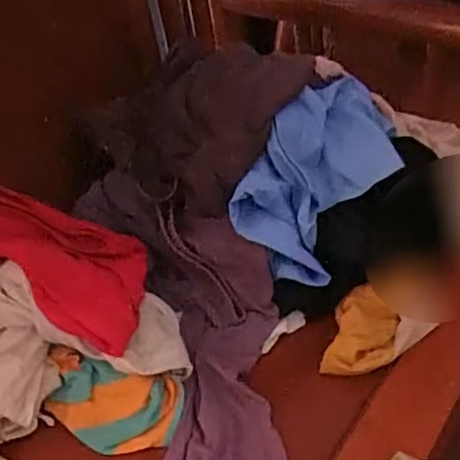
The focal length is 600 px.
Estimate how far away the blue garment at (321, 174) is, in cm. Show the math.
Endpoints: (378, 108), (271, 275)
Physical size: about 22.7 cm
Size in pixels = sqrt((378 - 271)^2 + (275 - 108)^2) = 198 px
Depth = focal length * physical size / size in pixels = 600 * 22.7 / 198 = 68.8 cm
